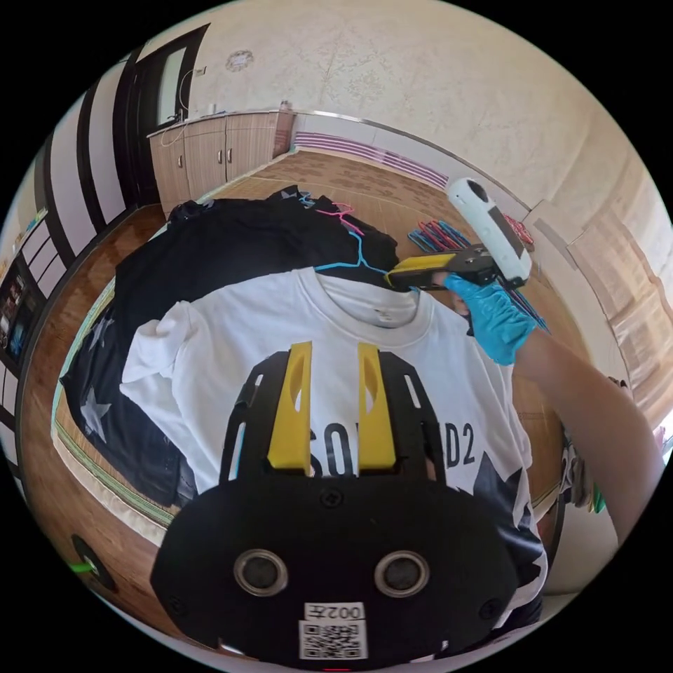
Check if pixel (222, 217) is closer to camera than pixel (246, 503). Nope.
I need the actual distance from pixel (296, 194) to pixel (246, 503), not the on-screen one. About 739 millimetres.
Pixel (267, 252) or pixel (273, 169): which one is nearer the camera? Pixel (267, 252).
Tell me the distance from the viewpoint to pixel (191, 205). About 402 millimetres.
How much distance separates the camera from pixel (296, 194)? About 543 millimetres.
How far from the camera would you say pixel (206, 230) is? About 360 millimetres.
